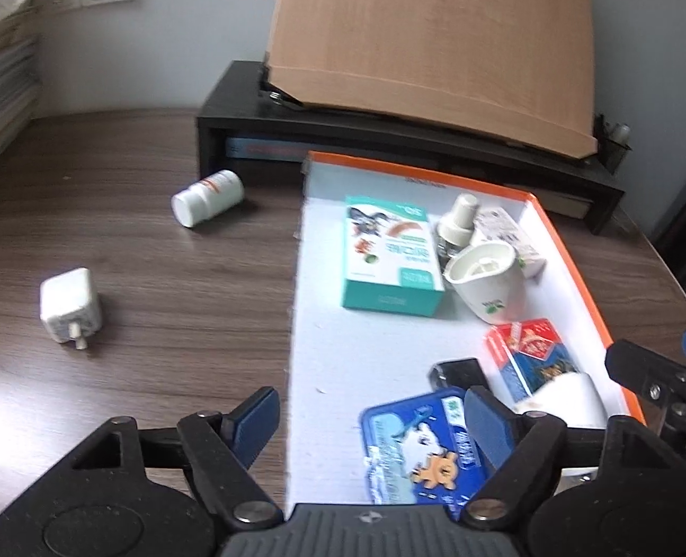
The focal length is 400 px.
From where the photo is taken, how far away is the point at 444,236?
0.956ft

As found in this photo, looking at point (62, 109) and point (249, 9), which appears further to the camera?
point (62, 109)

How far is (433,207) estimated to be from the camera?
37.3 centimetres

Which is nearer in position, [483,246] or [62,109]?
[483,246]

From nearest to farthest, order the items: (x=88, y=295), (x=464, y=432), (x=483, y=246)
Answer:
(x=464, y=432)
(x=88, y=295)
(x=483, y=246)

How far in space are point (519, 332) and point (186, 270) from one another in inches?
10.03

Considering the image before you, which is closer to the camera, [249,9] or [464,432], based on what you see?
[464,432]

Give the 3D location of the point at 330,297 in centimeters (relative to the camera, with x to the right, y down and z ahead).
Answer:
(-0.9, 1.4, 28.9)

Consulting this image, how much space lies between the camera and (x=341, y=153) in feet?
1.218

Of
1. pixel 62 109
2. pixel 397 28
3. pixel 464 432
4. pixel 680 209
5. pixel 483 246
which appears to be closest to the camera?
pixel 464 432

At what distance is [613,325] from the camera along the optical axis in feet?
1.070

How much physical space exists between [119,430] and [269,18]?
50.9cm

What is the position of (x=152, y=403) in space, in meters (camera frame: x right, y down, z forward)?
(-0.116, 0.073, 0.210)

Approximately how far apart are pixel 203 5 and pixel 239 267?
14.79 inches

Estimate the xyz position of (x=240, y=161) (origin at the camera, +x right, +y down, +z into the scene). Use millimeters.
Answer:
(-111, -126, 402)

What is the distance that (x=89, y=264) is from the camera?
0.273m

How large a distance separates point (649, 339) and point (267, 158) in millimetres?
456

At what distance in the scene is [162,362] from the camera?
0.754 ft

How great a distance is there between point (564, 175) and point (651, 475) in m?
0.400

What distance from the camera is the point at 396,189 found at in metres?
0.363

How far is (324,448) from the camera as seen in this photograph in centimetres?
20.9

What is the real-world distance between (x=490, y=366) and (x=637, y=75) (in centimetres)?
61.1

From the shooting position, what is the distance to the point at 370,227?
0.301m
